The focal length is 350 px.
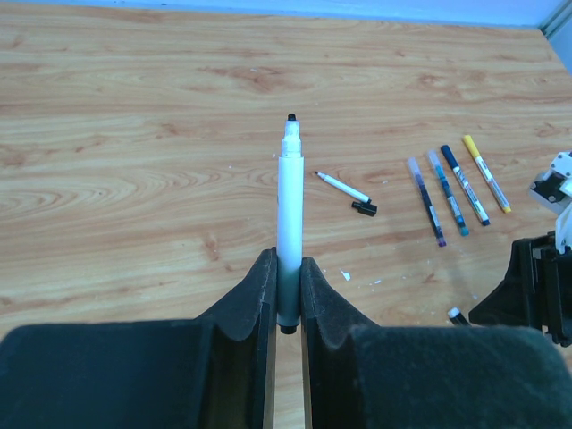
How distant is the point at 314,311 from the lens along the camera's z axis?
0.09 meters

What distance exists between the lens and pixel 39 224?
1.264ft

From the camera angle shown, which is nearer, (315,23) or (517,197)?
(517,197)

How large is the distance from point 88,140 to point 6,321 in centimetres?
22.5

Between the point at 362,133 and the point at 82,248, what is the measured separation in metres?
0.41

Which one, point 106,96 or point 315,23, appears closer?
point 106,96

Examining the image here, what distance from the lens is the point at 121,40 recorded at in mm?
520

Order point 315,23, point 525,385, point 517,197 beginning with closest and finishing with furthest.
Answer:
point 525,385 < point 517,197 < point 315,23

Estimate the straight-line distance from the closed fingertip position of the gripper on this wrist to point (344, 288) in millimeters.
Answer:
294

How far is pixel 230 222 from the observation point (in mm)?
433

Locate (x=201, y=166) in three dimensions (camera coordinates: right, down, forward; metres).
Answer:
(-0.118, -0.067, 0.458)

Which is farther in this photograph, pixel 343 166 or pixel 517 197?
pixel 517 197

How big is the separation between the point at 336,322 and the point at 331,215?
0.39 m

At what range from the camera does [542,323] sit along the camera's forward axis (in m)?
0.32

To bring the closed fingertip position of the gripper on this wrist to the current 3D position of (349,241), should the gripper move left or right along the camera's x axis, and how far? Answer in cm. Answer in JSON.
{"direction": "right", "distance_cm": 7.6}

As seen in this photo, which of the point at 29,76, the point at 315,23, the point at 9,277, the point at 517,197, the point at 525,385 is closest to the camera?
the point at 525,385

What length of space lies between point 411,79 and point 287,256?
595mm

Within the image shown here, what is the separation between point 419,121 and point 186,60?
15.15 inches

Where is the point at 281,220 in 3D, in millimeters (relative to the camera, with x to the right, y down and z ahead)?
(-4, 1, 128)

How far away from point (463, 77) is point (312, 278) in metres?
0.69

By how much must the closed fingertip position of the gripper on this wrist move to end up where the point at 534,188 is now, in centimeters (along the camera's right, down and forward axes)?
(22.5, -4.6, 17.0)

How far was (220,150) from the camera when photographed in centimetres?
47.4

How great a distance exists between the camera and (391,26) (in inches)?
26.49

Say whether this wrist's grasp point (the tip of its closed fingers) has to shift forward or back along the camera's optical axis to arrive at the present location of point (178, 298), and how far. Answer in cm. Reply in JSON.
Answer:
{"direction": "forward", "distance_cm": 23.4}

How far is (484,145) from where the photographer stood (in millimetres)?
585

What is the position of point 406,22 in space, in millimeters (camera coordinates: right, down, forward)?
(228, -388, 688)

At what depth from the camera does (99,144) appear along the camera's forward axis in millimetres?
442
